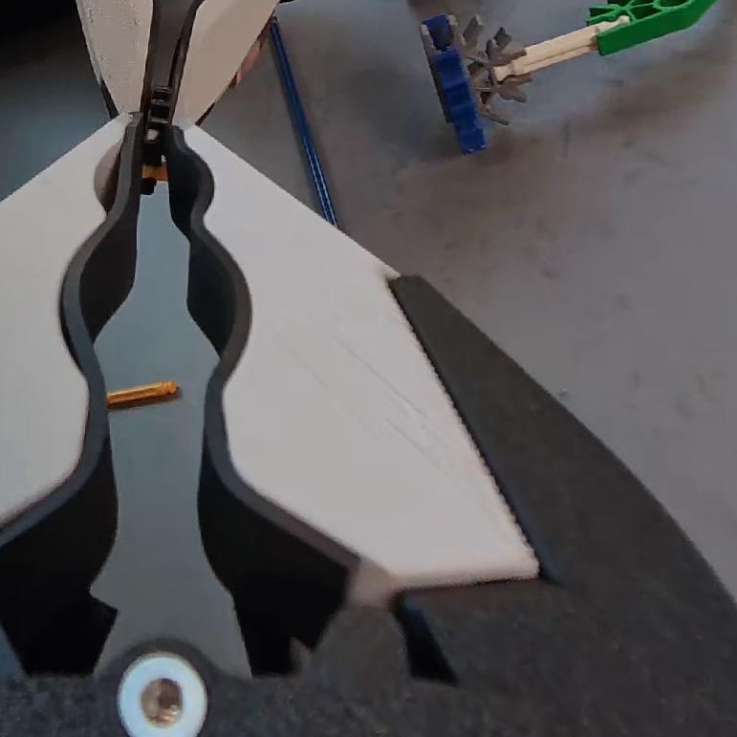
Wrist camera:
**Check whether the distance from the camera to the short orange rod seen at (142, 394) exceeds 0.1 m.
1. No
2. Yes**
2

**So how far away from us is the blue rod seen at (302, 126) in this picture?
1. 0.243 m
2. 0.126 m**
1

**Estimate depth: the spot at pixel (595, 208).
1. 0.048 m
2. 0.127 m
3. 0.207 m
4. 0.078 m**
3

